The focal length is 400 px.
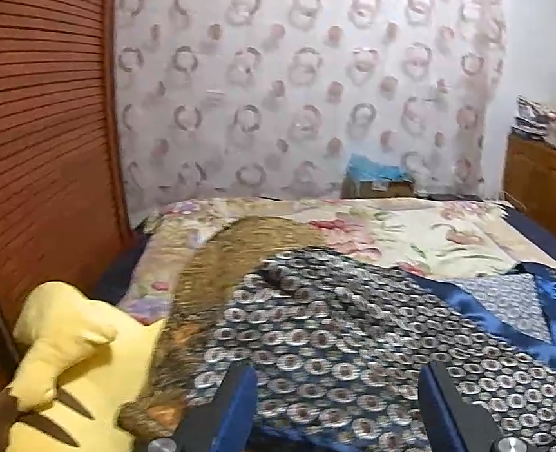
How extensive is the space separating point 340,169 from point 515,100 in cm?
121.7

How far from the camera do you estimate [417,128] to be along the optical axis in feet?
6.973

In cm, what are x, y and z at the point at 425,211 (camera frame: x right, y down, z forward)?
(56.9, -6.2, 146.5)

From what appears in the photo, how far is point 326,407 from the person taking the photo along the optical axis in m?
0.226

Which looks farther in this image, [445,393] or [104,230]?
[104,230]

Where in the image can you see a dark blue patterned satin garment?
[408,375]

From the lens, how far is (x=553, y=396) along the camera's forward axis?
10.37 inches

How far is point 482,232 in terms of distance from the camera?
1.282 metres

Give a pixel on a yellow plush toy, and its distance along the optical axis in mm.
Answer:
(66, 389), 433 mm

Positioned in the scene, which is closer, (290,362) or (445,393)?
(445,393)

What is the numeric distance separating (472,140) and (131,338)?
219.7cm

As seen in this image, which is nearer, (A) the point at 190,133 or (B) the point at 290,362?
(B) the point at 290,362

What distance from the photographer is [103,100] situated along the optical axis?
1.099 m

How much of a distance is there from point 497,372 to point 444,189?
2134 mm

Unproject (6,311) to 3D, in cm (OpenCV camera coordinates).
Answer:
(-50.7, 13.5, 59.2)

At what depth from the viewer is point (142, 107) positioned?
6.675ft

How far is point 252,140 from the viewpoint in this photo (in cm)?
213.6

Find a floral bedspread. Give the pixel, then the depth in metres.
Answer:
[408, 226], 1.343 metres

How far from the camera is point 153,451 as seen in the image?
0.069 metres

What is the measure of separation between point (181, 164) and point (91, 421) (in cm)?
186.5
